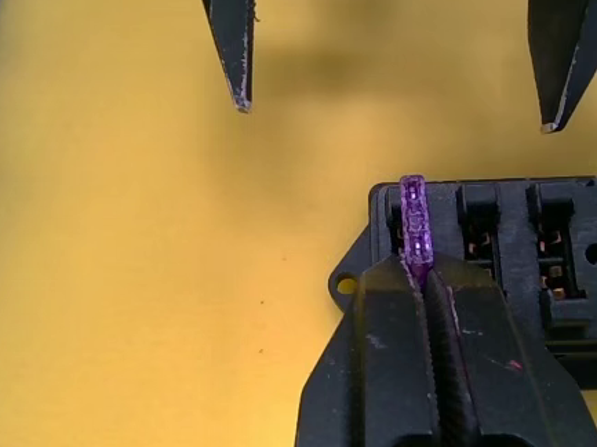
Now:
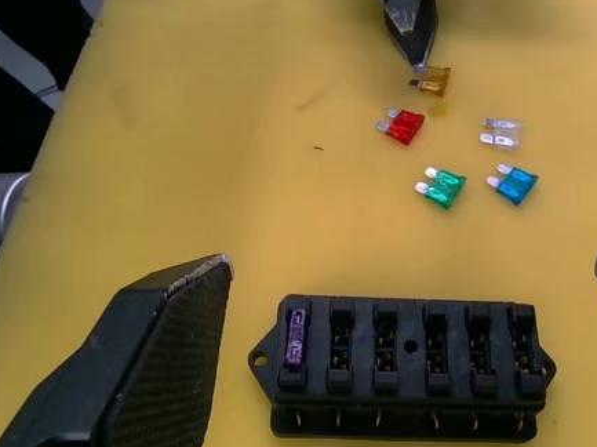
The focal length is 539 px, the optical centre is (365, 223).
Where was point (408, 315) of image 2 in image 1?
[589, 203]
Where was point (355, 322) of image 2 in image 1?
[500, 220]
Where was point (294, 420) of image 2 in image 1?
hidden
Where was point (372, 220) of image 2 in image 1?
[488, 71]
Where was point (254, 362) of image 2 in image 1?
[336, 287]
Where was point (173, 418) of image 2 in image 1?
on the gripper
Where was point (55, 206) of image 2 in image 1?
[29, 82]
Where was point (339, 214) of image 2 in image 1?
[439, 66]
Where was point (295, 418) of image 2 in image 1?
hidden
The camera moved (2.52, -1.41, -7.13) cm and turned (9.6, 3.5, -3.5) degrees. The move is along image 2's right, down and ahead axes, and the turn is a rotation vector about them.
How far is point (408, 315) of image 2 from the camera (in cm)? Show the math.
In image 1: (589, 203)
Lens distortion: small
With the camera's turn undone = (589, 203) rotated by (-9.6, -3.5, 3.5) degrees = (551, 306)
Parallax in x = 551 - 408 = 143 px
Pixels from centre = 551 - 365 = 186 px
Depth = (focal length * move right - pixels from centre * move ahead) / parallax = (539 * 2.52 - 186 * (-7.13)) / 143 = (1358.28 - (-1326.18)) / 143 = 2684.46 / 143 = 18.8 cm
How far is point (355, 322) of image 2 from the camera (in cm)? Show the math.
In image 1: (500, 220)
Lens distortion: small
With the camera's turn undone = (500, 220) rotated by (-9.6, -3.5, 3.5) degrees = (464, 318)
Parallax in x = 464 - 355 = 109 px
Pixels from centre = 464 - 365 = 99 px
Depth = (focal length * move right - pixels from centre * move ahead) / parallax = (539 * 2.52 - 99 * (-7.13)) / 109 = (1358.28 - (-705.87)) / 109 = 2064.15 / 109 = 18.9 cm
